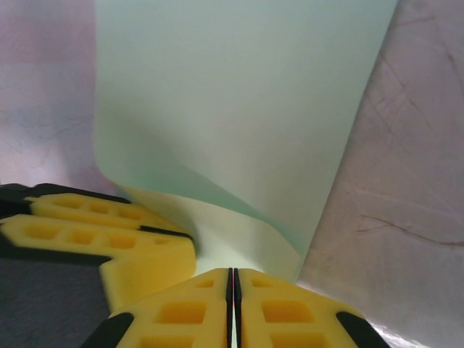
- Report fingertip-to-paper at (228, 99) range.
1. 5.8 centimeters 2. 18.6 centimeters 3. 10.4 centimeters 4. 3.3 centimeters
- 1
